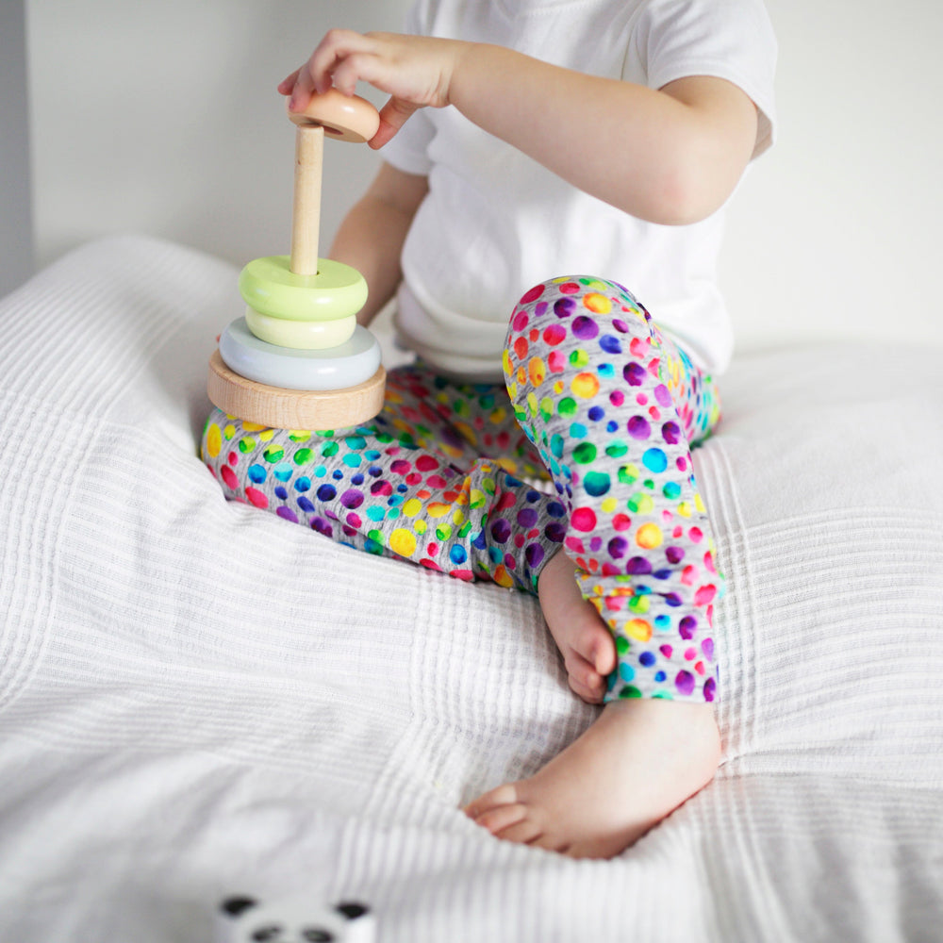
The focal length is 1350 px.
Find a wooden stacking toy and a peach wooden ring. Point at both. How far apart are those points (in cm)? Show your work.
Wooden stacking toy: at (303, 306), depth ≈ 75.1 cm
Peach wooden ring: at (339, 116), depth ≈ 71.3 cm
Gap across the image ≈ 9.9 cm
Depth gap = 75.1 − 71.3 = 3.8 cm
Total distance = √(gap across the image² + depth gap²) = √(9.9² + 3.8²) = 10.6 cm
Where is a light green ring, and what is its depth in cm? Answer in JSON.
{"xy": [302, 289], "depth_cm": 75.0}
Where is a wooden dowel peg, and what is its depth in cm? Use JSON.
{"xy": [306, 199], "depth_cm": 74.8}
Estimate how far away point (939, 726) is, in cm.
69.6
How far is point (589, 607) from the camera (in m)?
0.691
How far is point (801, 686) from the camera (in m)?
0.698
